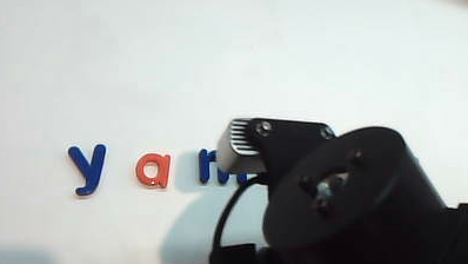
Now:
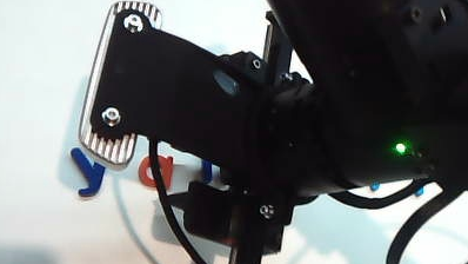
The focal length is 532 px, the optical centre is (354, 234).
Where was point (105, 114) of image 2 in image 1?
moved
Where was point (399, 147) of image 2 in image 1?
moved
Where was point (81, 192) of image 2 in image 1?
[78, 191]
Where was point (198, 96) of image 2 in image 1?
moved
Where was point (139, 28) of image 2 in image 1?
moved
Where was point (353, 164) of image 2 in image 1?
moved
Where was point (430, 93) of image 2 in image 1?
moved
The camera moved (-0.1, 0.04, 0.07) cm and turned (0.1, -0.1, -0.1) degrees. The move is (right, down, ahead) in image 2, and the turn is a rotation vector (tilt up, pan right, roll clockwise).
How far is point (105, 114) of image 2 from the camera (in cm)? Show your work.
Match in image 1: it moved, so can't triangulate
Depth by eye ≈ 22.4 cm
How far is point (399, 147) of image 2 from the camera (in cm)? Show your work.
Match in image 1: it moved, so can't triangulate
Depth by eye ≈ 20.9 cm
